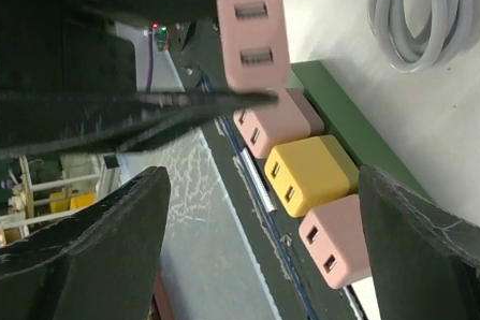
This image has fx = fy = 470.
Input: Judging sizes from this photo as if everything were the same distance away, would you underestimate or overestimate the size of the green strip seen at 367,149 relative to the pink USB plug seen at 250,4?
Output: underestimate
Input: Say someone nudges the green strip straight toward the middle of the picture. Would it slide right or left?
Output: left
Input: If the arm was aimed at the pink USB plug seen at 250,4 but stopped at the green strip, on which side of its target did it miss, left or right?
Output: right
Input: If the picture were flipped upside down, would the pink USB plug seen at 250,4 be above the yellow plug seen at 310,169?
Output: no
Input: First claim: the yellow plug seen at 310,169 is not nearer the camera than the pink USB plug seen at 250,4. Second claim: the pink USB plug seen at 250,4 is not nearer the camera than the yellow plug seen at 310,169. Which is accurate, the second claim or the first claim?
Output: the first claim
